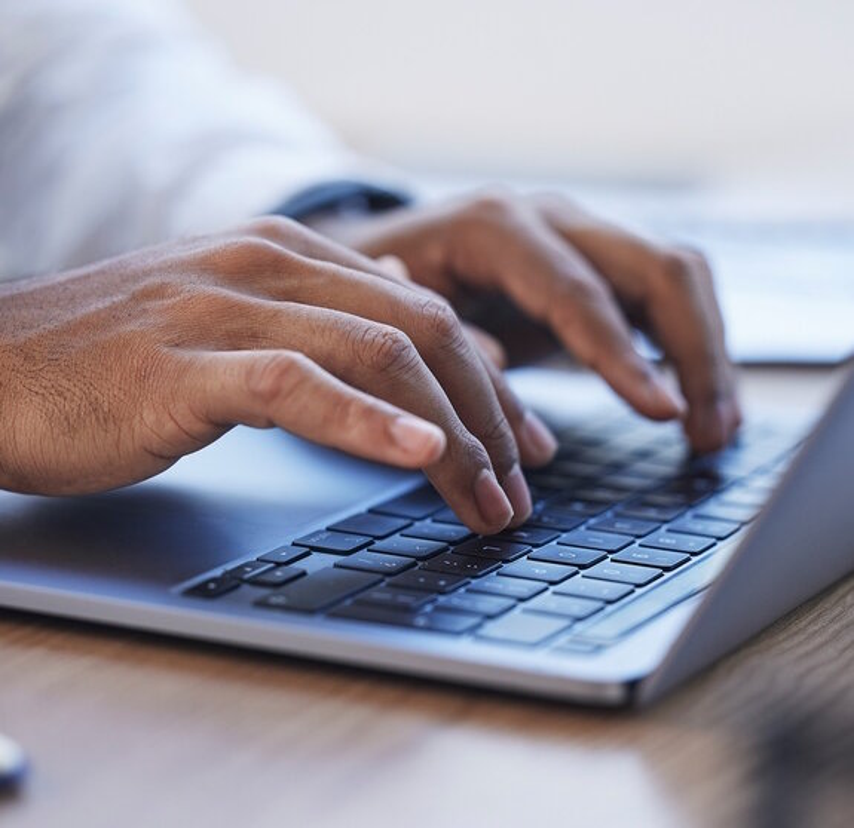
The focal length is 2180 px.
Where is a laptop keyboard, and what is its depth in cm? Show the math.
Pixel: (544, 566)
Opposite edges: (183, 592), (771, 490)
Span in the image = sqrt((771 - 183)**2 + (592 - 490)**2) = 597 px
Real span ~ 15.9 cm
Depth = focal length * real span / span in the image = 2180 * 15.9 / 597 = 58.1 cm
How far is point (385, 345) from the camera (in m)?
0.590
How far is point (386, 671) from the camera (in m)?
0.514
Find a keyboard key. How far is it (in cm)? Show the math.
Pixel: (410, 619)
Opposite edges: (331, 612), (478, 623)
Span in the image = sqrt((478 - 331)**2 + (623 - 612)**2) = 147 px
Real span ~ 3.5 cm
Depth = focal length * real span / span in the image = 2180 * 3.5 / 147 = 51.9 cm
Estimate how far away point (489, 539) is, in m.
0.593
